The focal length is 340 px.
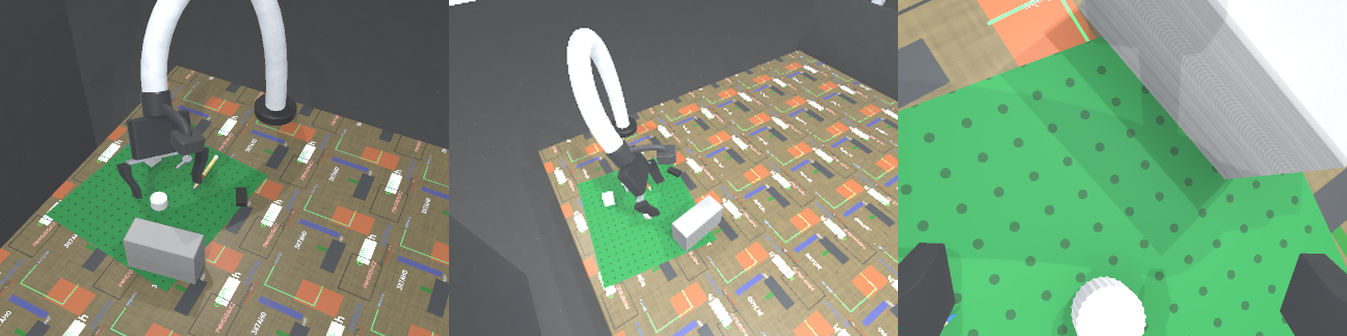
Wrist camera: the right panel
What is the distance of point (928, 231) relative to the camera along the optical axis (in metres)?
0.15

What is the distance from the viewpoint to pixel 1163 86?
168 millimetres

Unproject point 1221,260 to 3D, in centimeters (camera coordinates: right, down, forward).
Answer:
(5.2, 4.8, 18.6)

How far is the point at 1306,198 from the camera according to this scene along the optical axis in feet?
0.67

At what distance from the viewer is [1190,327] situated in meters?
0.18

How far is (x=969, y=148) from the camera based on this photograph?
156 mm

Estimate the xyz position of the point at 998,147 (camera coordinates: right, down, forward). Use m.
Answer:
(-0.060, -0.010, 0.160)

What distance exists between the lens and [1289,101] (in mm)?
118

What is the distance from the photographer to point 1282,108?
4.80 inches

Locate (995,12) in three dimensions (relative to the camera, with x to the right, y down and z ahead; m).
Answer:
(-0.063, -0.077, 0.165)

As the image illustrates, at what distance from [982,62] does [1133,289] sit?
134mm

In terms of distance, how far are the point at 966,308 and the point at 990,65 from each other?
0.377 ft

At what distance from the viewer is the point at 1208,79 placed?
0.14m

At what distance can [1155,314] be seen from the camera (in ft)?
0.57
